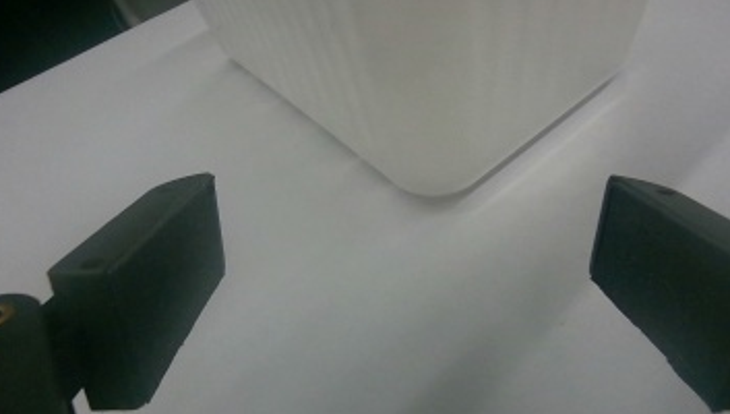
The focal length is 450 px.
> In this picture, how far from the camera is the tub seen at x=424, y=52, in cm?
The distance between the lens and the tub seen at x=424, y=52 is 12.4 cm.
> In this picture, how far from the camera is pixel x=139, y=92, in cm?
The distance between the lens and pixel x=139, y=92 is 30.6 cm.
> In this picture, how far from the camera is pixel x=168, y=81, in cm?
The distance between the lens and pixel x=168, y=81 is 30.8 cm.
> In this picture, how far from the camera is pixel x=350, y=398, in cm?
The distance between the lens and pixel x=350, y=398 is 13.8 cm.
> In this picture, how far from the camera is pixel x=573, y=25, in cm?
The distance between the lens and pixel x=573, y=25 is 15.4 cm.
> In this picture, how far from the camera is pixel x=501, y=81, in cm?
The distance between the lens and pixel x=501, y=81 is 14.6 cm.
